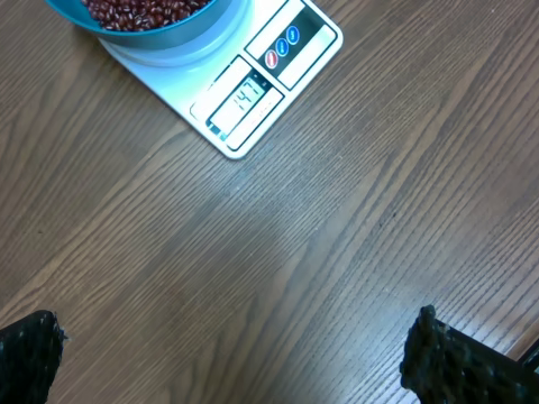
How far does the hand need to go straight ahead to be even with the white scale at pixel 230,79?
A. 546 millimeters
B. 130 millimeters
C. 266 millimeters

C.

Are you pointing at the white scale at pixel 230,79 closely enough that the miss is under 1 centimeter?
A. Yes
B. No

B.

